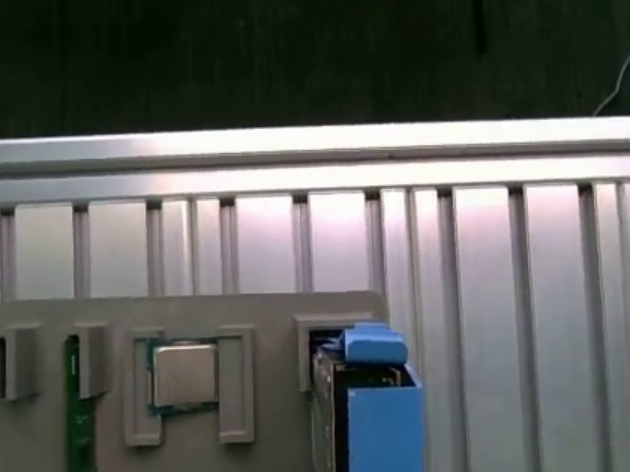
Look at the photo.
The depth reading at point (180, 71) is 45 inches.
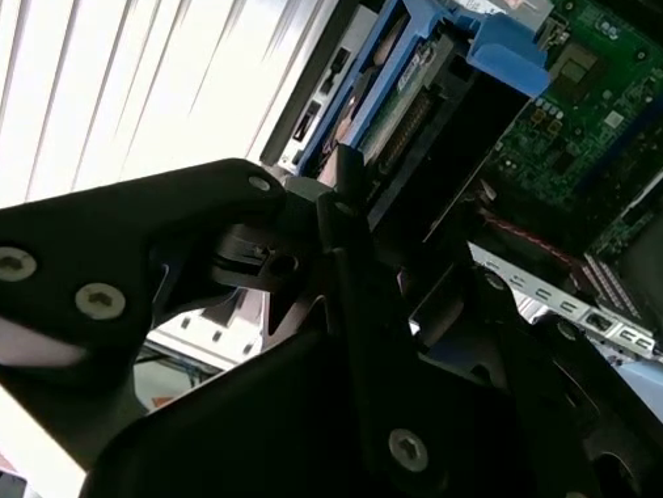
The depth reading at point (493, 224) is 14 inches.
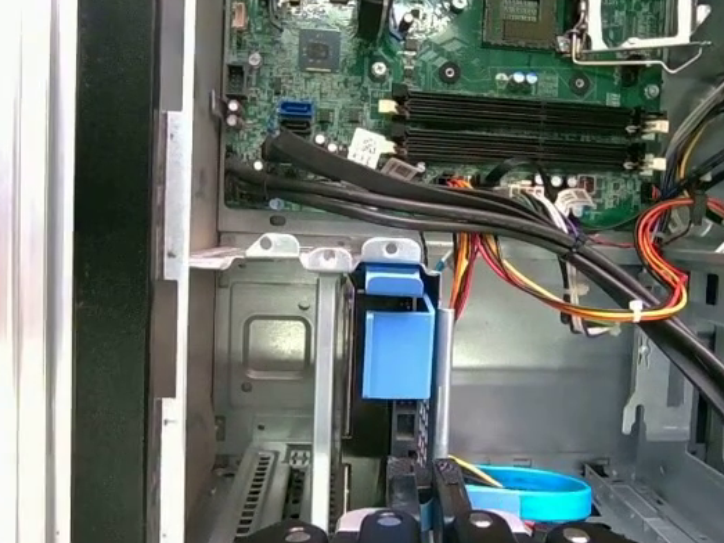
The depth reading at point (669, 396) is 11 inches.
